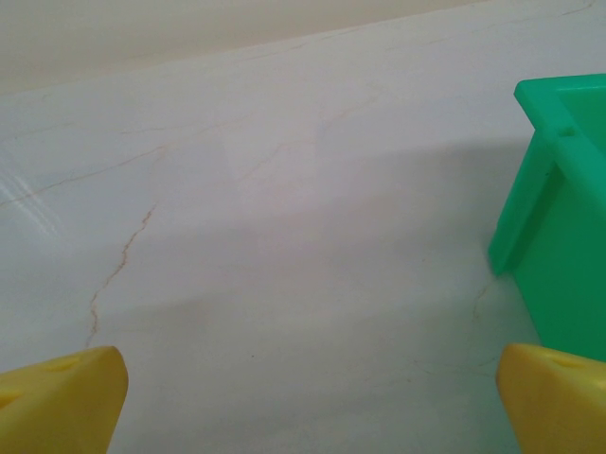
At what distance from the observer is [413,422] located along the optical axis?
0.454 ft

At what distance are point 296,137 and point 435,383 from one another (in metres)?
0.18

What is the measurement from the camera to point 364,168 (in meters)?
0.24

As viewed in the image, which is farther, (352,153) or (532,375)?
(352,153)

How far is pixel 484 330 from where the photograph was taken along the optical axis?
0.522 feet

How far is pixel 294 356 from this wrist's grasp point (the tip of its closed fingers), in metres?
0.07

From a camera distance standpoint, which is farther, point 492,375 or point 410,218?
point 410,218

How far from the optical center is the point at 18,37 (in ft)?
1.21

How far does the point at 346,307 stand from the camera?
17.3 centimetres

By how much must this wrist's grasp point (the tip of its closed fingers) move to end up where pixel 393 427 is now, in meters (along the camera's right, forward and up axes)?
(0.032, 0.045, -0.040)

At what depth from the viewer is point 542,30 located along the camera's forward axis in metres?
0.34

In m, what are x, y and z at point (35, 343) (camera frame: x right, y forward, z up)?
(-0.129, 0.177, -0.057)

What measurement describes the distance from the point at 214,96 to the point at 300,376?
0.26 m

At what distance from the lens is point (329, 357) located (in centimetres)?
15.9

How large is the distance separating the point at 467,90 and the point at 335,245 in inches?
7.16

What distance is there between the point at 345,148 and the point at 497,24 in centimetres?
24.1

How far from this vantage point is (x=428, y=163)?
9.24 inches

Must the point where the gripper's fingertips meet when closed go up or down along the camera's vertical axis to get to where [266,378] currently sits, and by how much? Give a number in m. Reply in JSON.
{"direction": "down", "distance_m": 0.029}

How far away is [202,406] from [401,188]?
0.15m

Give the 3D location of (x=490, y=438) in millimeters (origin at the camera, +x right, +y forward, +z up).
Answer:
(67, 132, -76)

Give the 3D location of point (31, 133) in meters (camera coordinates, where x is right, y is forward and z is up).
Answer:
(-0.232, 0.314, 0.079)

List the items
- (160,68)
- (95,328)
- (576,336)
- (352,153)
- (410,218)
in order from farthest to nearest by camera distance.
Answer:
(160,68), (352,153), (410,218), (95,328), (576,336)

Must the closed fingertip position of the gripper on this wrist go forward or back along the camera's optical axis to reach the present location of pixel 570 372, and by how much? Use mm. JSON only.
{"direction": "back", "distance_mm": 20}

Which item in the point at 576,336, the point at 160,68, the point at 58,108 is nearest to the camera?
the point at 576,336

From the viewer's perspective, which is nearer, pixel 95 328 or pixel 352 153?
pixel 95 328

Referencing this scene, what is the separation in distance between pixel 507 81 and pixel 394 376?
0.833 ft

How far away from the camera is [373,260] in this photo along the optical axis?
0.621 feet
